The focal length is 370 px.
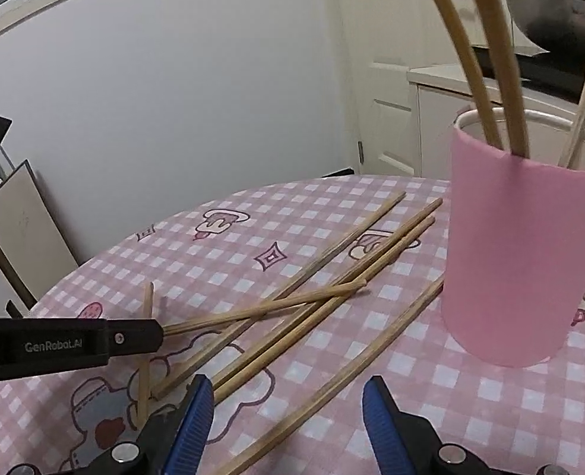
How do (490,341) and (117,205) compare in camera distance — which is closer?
(490,341)

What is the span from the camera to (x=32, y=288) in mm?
875

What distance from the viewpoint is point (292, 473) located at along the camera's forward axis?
13.4cm

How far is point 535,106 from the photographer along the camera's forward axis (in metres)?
0.332

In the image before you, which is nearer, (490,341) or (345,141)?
(490,341)

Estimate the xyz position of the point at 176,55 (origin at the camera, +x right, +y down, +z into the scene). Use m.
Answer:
(-0.443, -0.732, 1.276)

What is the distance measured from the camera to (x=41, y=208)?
1158 millimetres

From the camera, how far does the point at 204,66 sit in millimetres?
1341

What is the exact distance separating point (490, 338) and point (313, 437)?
0.318ft

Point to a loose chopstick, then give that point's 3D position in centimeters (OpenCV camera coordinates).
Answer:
[336, 380], at (2.2, 7.0, 17.0)

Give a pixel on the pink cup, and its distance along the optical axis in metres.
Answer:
[526,256], 0.123 metres

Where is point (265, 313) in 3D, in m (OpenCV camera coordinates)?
(-0.016, 0.047, 0.222)

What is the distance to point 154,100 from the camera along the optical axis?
132.5 cm

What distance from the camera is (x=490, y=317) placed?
0.494 ft

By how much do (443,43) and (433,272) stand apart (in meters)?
1.043

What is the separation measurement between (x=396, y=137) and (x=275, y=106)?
1.728ft

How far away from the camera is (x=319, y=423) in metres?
0.153

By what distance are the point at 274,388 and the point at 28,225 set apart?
1192mm
